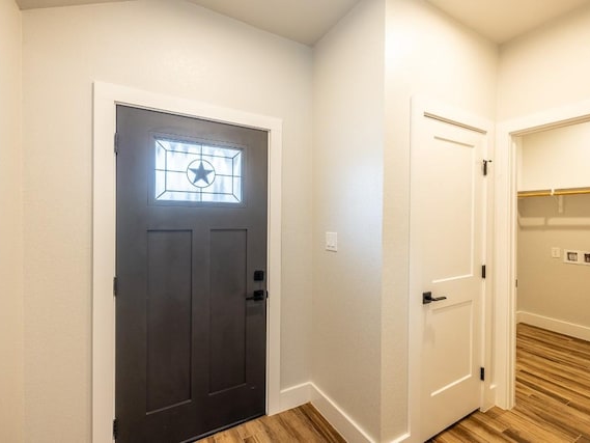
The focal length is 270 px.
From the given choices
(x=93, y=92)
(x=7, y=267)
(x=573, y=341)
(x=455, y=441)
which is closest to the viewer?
(x=7, y=267)

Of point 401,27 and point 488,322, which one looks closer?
point 401,27

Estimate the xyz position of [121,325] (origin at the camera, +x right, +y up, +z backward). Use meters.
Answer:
(-0.98, -0.59, -1.54)

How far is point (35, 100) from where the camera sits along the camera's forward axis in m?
1.36

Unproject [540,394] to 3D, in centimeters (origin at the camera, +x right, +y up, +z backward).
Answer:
(203, -143, -223)

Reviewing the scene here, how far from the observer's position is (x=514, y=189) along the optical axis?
6.72 feet

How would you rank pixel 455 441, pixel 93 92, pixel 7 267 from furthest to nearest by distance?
pixel 455 441 → pixel 93 92 → pixel 7 267

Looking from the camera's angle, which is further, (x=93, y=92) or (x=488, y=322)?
(x=488, y=322)

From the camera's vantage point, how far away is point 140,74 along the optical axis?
1585 mm

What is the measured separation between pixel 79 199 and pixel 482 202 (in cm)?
261

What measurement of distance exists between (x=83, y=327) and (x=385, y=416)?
1768mm

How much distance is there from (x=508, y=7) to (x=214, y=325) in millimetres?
2819

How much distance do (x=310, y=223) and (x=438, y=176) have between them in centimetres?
96

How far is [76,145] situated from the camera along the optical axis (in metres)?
1.44

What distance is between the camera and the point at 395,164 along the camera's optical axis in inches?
63.2

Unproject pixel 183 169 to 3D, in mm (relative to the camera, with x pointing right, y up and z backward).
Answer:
(-703, 325, -1700)

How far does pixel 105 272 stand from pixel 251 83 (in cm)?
152

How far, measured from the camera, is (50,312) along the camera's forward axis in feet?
4.56

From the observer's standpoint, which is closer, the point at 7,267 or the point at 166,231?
the point at 7,267

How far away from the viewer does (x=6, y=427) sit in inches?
48.2

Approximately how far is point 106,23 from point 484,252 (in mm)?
2864

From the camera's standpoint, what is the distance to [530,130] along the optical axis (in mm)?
1941

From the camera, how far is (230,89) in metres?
1.85
